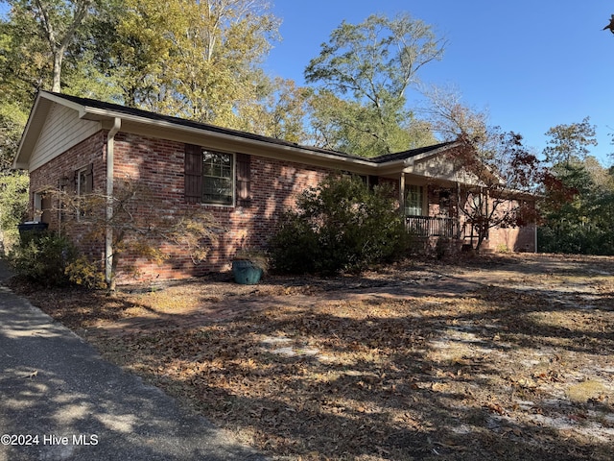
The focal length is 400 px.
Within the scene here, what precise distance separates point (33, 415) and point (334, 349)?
2620 millimetres

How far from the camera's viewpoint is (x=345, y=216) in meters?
9.50

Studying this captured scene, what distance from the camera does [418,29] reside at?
29953mm

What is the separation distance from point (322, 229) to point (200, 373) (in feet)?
20.9

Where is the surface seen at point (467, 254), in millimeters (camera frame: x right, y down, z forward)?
(5529, 809, 13844)

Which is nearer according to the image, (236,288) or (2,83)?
(236,288)

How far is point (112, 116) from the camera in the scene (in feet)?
25.6

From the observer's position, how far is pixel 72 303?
6.72 metres

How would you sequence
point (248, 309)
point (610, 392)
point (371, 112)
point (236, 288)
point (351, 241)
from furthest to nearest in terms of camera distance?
point (371, 112) > point (351, 241) > point (236, 288) > point (248, 309) > point (610, 392)

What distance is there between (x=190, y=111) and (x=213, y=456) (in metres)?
21.7

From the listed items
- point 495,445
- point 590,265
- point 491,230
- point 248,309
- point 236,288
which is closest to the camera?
point 495,445

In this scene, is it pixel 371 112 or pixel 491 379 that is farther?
pixel 371 112

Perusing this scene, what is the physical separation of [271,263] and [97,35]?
21209mm

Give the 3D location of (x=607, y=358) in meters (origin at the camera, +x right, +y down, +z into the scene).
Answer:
(2.92, 1.24, 3.90)

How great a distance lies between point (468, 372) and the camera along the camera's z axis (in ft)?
11.7

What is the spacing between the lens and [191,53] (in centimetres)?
2212

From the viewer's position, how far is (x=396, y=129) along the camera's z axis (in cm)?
2950

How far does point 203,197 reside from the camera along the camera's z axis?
9.55 m

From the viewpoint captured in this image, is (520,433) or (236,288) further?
(236,288)

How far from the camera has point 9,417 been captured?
2.80m

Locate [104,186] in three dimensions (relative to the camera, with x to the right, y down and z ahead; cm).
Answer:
(-413, -89, 819)

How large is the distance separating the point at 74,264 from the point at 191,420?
5.29m

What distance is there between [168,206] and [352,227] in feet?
13.8
